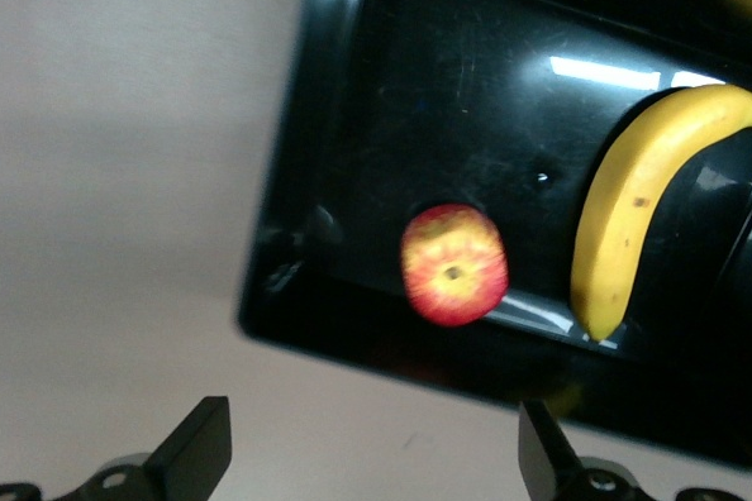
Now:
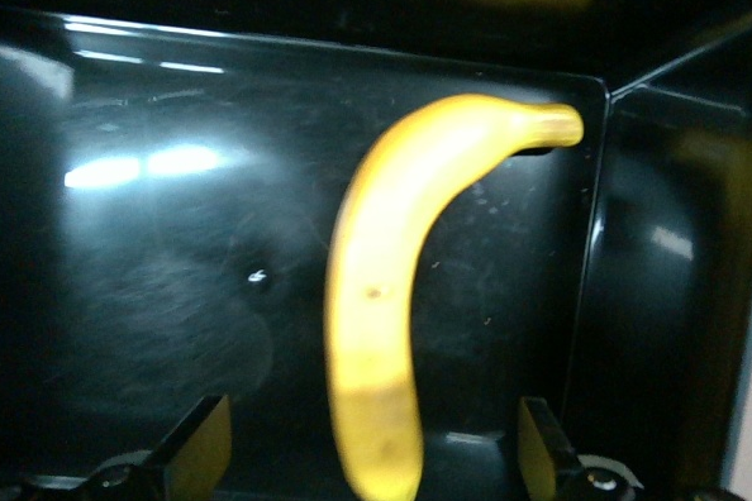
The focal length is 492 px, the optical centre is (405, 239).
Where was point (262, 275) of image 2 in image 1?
[541, 177]
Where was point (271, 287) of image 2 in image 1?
[545, 186]
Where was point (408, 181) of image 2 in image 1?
[679, 136]
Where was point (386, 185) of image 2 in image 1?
[665, 136]
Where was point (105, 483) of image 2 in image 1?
on the gripper
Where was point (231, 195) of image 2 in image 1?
[535, 119]
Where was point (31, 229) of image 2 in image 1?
[395, 117]
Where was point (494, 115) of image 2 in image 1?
[742, 102]
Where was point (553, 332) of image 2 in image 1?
[718, 250]
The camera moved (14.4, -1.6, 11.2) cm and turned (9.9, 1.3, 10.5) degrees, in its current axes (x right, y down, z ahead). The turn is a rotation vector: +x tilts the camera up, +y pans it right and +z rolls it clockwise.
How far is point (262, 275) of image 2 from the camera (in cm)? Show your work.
Match in image 1: (541, 177)
Lens distortion: small
Without the rotation = (541, 177) rotated by (-9.9, -1.3, -10.5) degrees = (522, 240)
Disparity in x = 522 - 262 = 260 px
Pixels from centre = 522 - 405 = 117 px
Depth = (focal length × move right - pixels from centre × move ahead) / disparity = (492 × 14.4 - 117 × 11.2) / 260 = (7084.8 - 1310.4) / 260 = 5774.4 / 260 = 22.2 cm
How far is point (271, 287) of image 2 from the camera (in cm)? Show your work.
Match in image 1: (545, 186)
Lens distortion: small
Without the rotation = (545, 186) rotated by (-9.9, -1.3, -10.5) degrees = (528, 248)
Disparity in x = 528 - 271 = 257 px
Pixels from centre = 528 - 405 = 123 px
Depth = (focal length × move right - pixels from centre × move ahead) / disparity = (492 × 14.4 - 123 × 11.2) / 257 = (7084.8 - 1377.6) / 257 = 5707.2 / 257 = 22.2 cm
